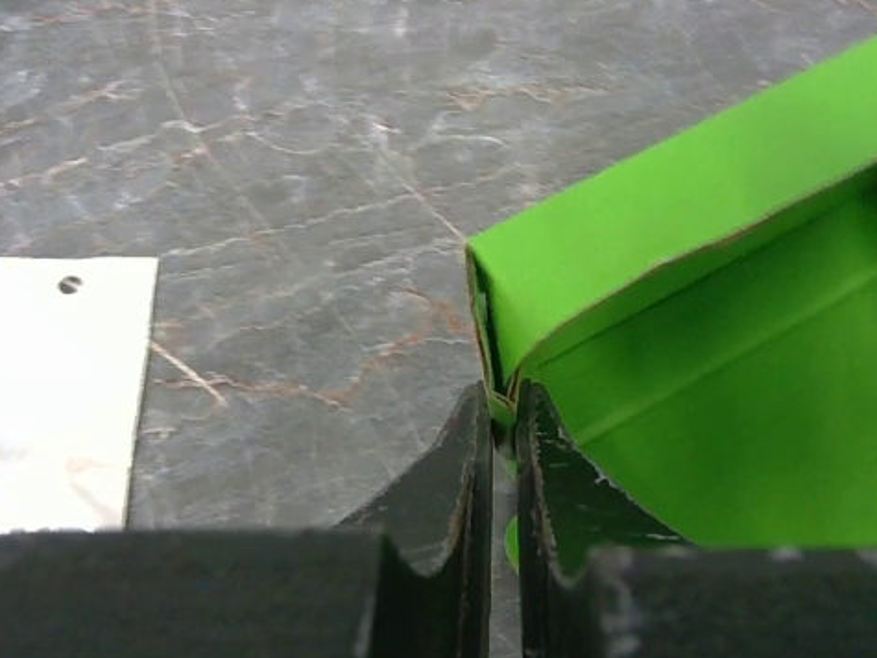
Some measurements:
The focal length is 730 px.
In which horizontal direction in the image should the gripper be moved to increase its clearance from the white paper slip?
right

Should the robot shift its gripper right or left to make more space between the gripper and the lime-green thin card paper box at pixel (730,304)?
left

